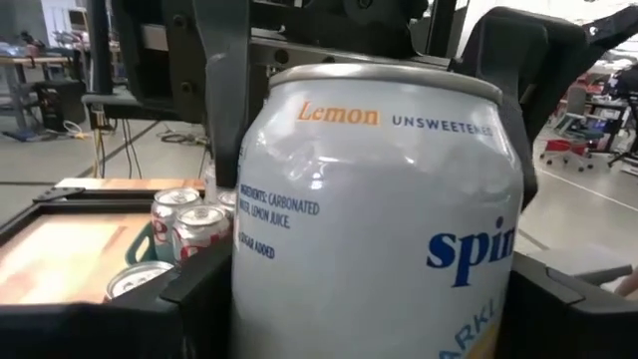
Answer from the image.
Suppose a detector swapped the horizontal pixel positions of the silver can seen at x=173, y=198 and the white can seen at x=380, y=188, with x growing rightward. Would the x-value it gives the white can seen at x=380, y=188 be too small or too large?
too small
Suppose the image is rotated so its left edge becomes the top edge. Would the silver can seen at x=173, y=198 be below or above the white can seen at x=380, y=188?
above
